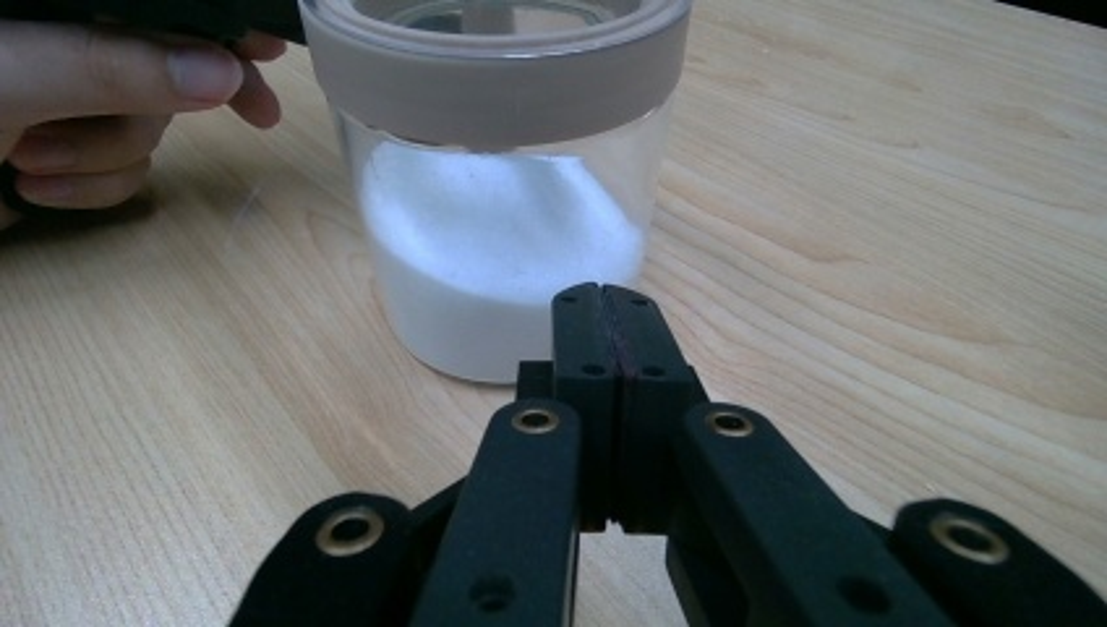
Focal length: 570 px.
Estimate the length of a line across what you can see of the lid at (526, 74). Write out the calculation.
Real size ≈ 6.8 cm
Edge pixels: (317, 74), (677, 74)
Size in the image = 677 − 317 = 360 px
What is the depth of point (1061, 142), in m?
0.26
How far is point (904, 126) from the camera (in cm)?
26.4
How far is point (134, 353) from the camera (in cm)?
16.3
